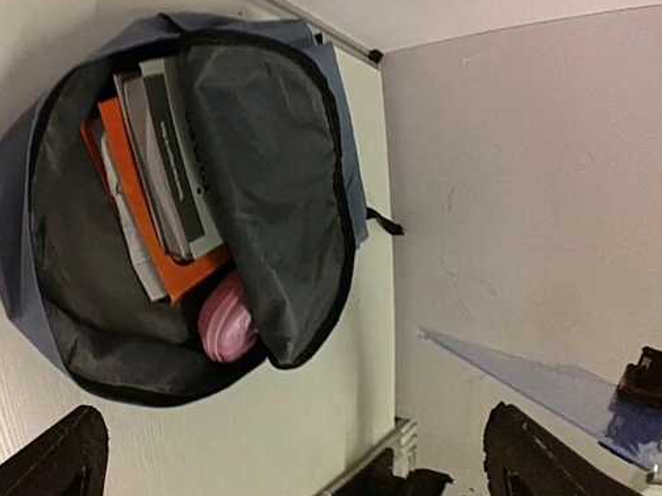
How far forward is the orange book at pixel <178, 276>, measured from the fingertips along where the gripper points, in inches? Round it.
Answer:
approximately 10 inches
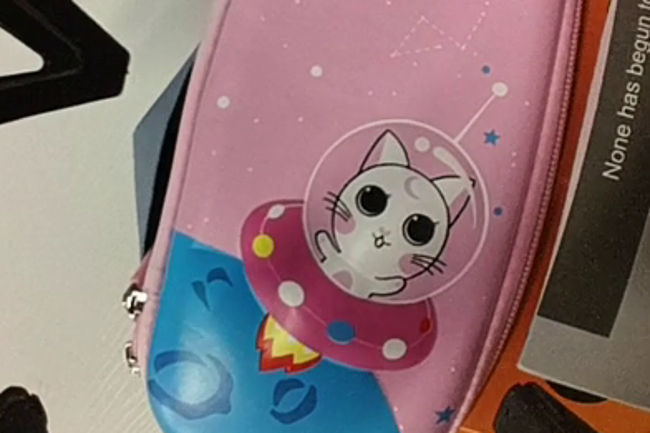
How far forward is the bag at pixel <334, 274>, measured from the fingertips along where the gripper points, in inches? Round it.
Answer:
approximately 2 inches
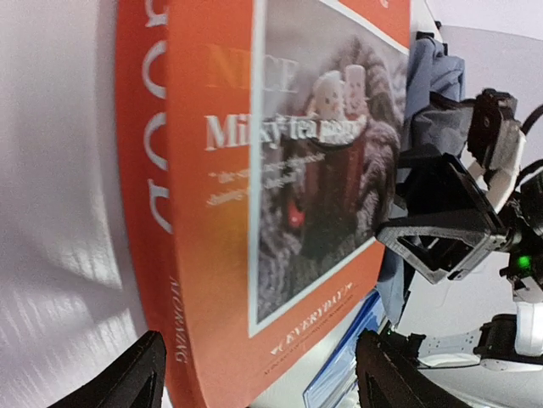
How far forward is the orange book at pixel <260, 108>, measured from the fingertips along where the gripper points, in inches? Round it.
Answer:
approximately 1 inch
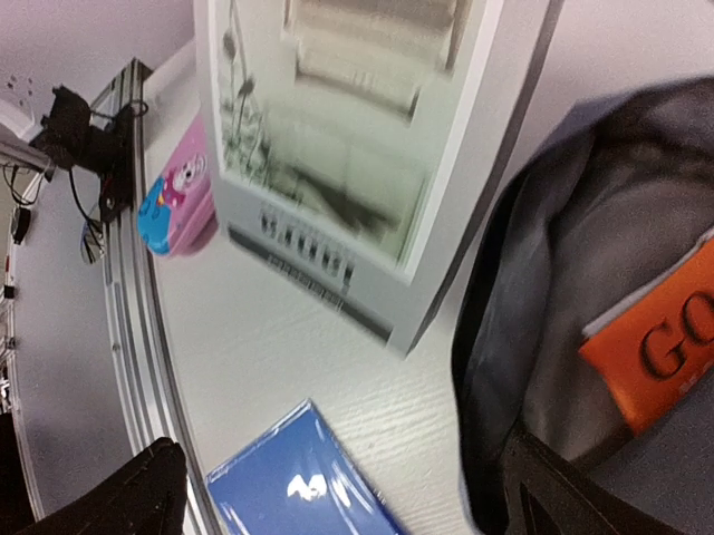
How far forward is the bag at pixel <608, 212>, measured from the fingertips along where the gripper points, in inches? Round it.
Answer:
approximately 6 inches
